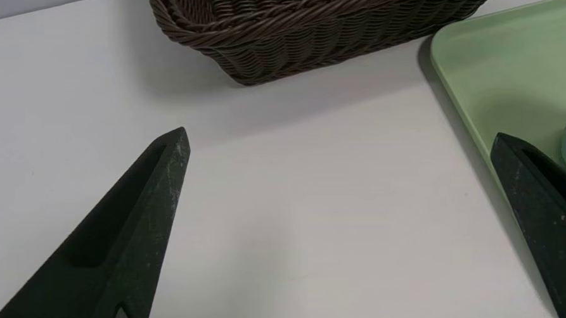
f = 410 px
Compared with the surface at (286, 24), the surface at (96, 197) is farther from the lens by 70 millimeters.
The distance of the surface at (76, 45) from the surface at (186, 265) is about 256 millimeters.
Between the surface at (229, 166) and the surface at (96, 197), the distance is 105 millimeters.
The distance from the camera to the surface at (144, 102) is 364 millimeters.
From the viewpoint of this photo, the surface at (186, 265) is 290 millimeters away.
